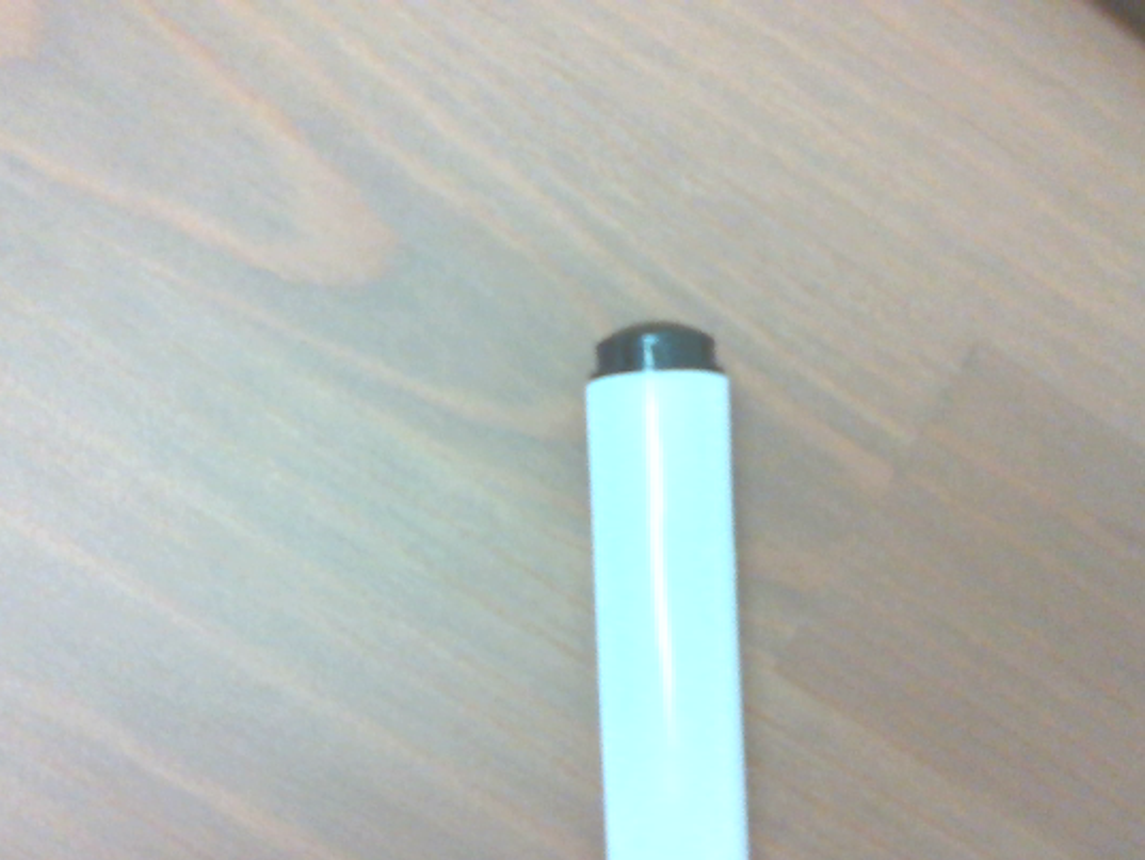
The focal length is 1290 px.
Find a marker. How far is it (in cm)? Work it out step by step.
Pixel: (659, 432)
Endpoints: (600, 677), (739, 671)
Apparent size = √((739 - 600)² + (677 - 671)²) = 139 px
Real size ≈ 1.4 cm
Distance = focal length × real size / apparent size = 1290 × 1.4 / 139 = 13.0 cm
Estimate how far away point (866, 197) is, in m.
0.146
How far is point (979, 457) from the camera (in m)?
0.147
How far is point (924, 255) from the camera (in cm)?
14.6
